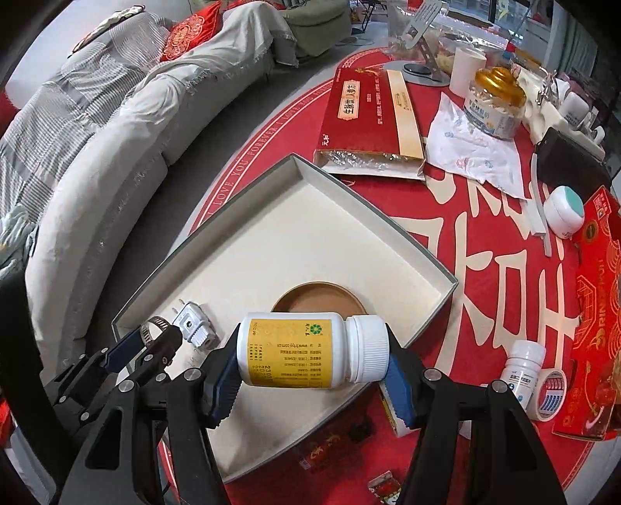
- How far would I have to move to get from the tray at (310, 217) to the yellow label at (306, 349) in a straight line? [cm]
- 17.3 cm.
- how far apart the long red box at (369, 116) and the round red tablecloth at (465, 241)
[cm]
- 19.9 cm.
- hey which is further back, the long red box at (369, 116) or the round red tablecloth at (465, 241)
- The long red box.
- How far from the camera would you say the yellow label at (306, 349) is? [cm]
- 9.0 cm.
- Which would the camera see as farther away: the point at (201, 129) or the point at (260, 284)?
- The point at (201, 129).
